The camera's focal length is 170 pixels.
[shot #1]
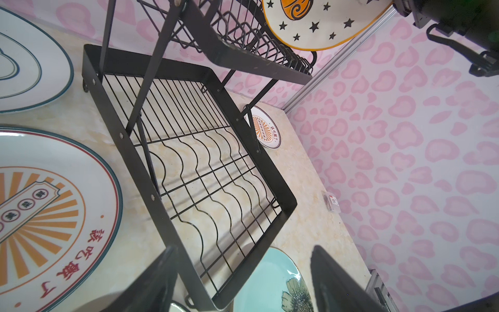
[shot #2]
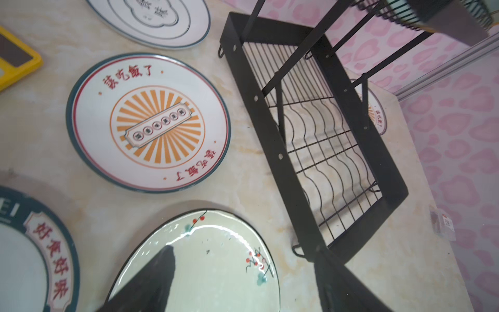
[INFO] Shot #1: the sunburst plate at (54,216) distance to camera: 0.205 meters
